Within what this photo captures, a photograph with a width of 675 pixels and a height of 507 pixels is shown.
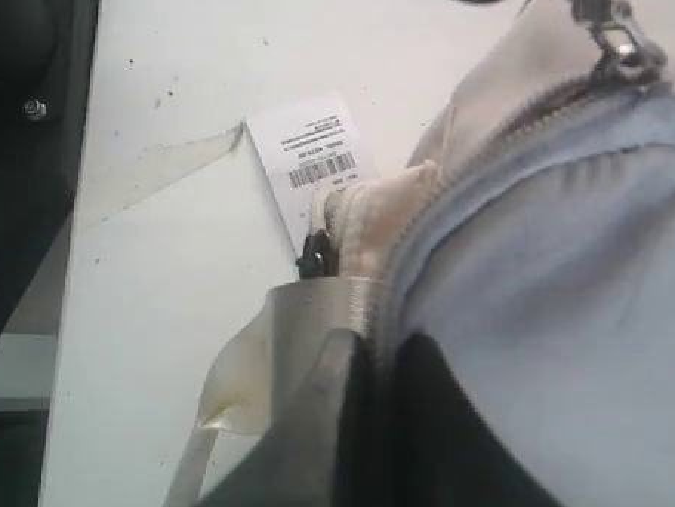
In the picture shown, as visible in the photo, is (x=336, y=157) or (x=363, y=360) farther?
(x=336, y=157)

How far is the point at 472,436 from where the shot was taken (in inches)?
3.43

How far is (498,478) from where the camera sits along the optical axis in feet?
0.257

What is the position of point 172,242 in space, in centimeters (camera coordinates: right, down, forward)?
(-7.1, -0.5, 32.0)

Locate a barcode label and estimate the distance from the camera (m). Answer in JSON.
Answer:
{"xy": [307, 159], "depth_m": 0.330}

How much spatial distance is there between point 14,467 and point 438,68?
0.391 meters

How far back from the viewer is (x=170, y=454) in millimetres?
293

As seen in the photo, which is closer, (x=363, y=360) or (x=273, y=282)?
(x=363, y=360)

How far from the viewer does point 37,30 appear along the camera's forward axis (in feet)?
1.009

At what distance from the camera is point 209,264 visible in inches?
12.47

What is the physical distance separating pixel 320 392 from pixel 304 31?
0.941ft

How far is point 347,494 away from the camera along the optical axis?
0.077m

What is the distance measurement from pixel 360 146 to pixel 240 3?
97 millimetres

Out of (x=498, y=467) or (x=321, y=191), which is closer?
(x=498, y=467)

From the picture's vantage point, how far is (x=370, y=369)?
0.105 meters

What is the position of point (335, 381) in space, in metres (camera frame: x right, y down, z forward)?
(0.000, 0.017, 0.098)

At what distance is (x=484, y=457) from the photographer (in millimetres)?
83
